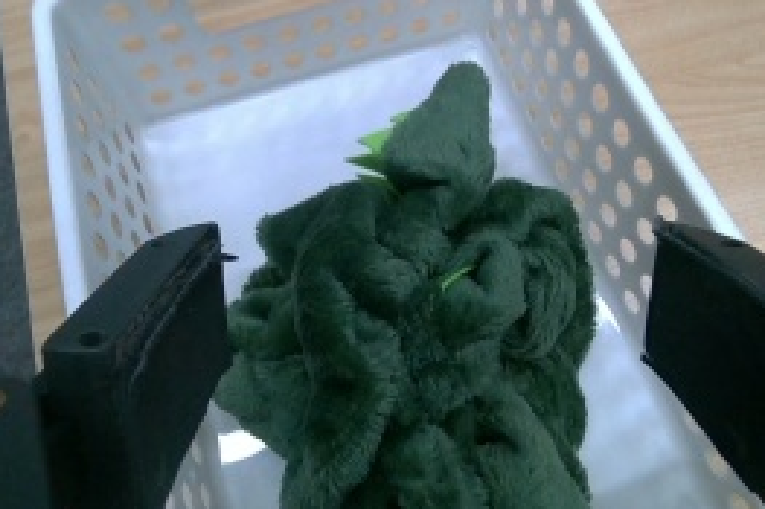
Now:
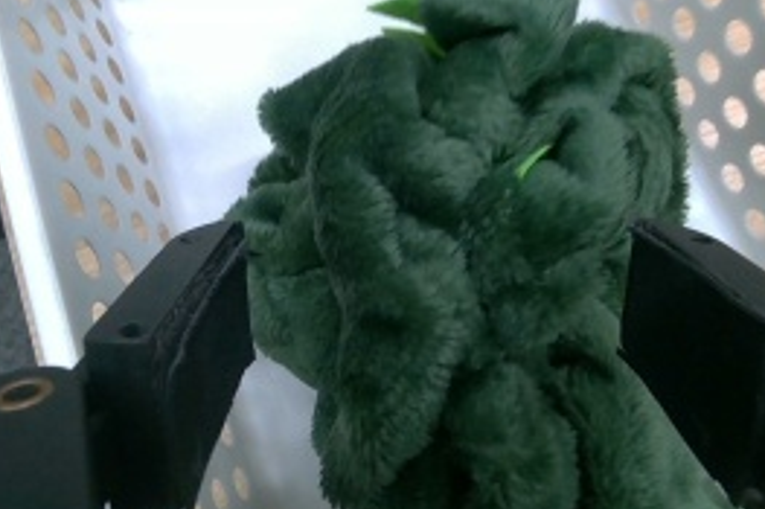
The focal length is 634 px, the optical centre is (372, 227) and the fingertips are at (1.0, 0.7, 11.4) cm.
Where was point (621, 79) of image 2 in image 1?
[530, 221]
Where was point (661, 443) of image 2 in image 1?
[553, 499]
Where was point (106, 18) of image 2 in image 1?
[137, 150]
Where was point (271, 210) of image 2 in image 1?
[261, 309]
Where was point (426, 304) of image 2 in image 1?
[370, 371]
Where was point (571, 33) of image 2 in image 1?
[490, 187]
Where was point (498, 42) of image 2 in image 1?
[435, 191]
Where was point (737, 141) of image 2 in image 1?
[632, 273]
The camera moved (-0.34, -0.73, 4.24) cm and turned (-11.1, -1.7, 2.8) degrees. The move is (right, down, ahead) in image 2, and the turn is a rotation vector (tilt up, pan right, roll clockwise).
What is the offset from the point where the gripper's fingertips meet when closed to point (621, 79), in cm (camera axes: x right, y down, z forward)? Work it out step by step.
Same point in image 1: (530, 221)
Lens distortion: small
Corrected for the turn = (530, 221) rotated by (11.1, 1.7, -2.8) degrees = (550, 87)
Parallax in x = 550 − 621 = -71 px
Pixels from centre = 550 − 372 = 178 px
Depth = (focal length × move right − pixels from centre × move ahead) / parallax = (634 × (-0.34) − 178 × 4.24) / (-71) = (-215.56 − 754.72) / (-71) = -970.28 / (-71) = 13.7 cm
Right of the camera = (x − centre x) × depth / focal length = (621 − 372) × 13.7 / 634 = 5.4 cm
Down from the camera = (y − centre y) × depth / focal length = (79 − 227) × 13.7 / 634 = -3.2 cm
Offset = (right, down, depth) − fingertips = (5.4, -3.2, 13.7) − (1.0, 0.7, 11.4) = (4.4, -3.9, 2.3) cm
Would closing now pinch that exact spot? no
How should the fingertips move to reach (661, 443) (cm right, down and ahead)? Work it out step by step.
Same point in image 1: (553, 499)
Lens distortion: small
Corrected for the turn = (553, 499) rotated by (11.1, 1.7, -2.8) degrees = (572, 356)
Parallax in x = 572 − 661 = -89 px
Pixels from centre = 572 − 372 = 200 px
Depth = (focal length × move right − pixels from centre × move ahead) / parallax = (634 × (-0.34) − 200 × 4.24) / (-89) = (-215.56 − 848) / (-89) = -1063.56 / (-89) = 12.0 cm
Right of the camera = (x − centre x) × depth / focal length = (661 − 372) × 12.0 / 634 = 5.5 cm
Down from the camera = (y − centre y) × depth / focal length = (443 − 227) × 12.0 / 634 = 4.1 cm
Offset = (right, down, depth) − fingertips = (5.5, 4.1, 12.0) − (1.0, 0.7, 11.4) = (4.5, 3.4, 0.6) cm
Would closing now pinch that exact spot? no
